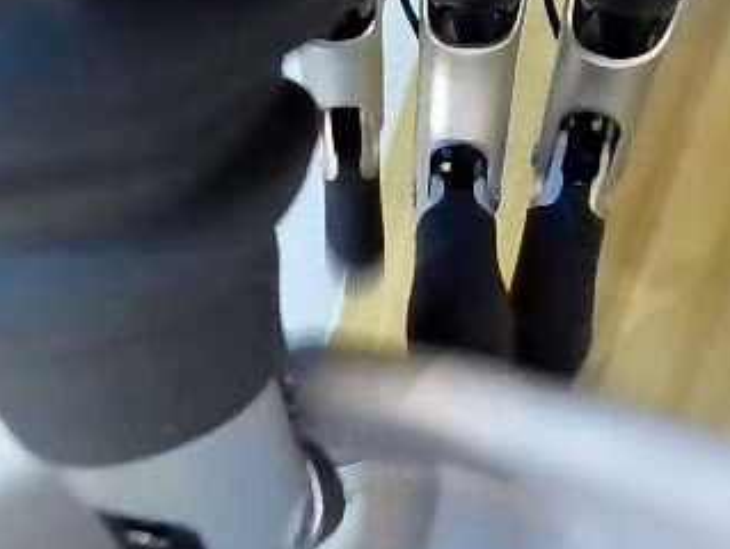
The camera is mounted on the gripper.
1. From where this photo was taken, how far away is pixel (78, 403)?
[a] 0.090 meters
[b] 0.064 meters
b
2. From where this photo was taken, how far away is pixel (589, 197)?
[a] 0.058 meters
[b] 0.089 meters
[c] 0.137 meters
c
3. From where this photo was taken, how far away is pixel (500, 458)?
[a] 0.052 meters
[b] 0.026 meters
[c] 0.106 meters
c
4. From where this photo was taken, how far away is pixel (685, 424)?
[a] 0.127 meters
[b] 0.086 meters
a
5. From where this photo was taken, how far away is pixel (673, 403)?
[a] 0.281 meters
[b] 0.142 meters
b
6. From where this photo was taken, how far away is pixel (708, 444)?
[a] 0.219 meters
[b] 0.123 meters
b
